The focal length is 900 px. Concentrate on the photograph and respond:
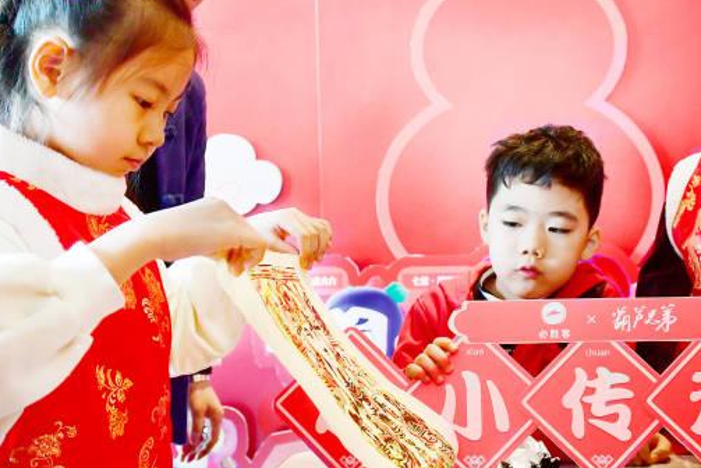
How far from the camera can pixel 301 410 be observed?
125 centimetres

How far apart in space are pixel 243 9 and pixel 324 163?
0.97ft

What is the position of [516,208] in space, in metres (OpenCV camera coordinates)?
(0.27, -0.04, 1.46)

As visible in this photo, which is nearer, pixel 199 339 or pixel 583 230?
pixel 199 339

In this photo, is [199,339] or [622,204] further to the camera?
[622,204]

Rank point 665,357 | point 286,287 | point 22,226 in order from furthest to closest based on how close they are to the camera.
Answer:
point 665,357 > point 286,287 > point 22,226

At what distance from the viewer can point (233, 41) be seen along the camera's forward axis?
1.55 m

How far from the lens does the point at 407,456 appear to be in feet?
3.35

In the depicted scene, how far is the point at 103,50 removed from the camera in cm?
98

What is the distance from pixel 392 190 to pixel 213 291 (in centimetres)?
44

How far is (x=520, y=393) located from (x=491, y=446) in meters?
0.09

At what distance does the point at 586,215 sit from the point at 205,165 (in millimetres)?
644

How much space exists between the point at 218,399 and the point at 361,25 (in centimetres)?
68

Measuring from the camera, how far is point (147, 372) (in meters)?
1.09

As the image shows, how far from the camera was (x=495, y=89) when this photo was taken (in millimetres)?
1516

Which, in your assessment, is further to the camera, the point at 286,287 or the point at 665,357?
the point at 665,357

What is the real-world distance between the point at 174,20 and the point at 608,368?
0.78 m

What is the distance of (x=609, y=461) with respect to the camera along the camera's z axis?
129 cm

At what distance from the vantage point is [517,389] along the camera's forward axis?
133cm

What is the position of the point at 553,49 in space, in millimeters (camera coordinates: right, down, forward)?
(340, -307, 1503)

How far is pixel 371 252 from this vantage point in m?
1.56

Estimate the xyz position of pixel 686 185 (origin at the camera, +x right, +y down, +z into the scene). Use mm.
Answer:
(556, -79, 1480)

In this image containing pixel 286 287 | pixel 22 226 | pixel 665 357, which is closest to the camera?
pixel 22 226
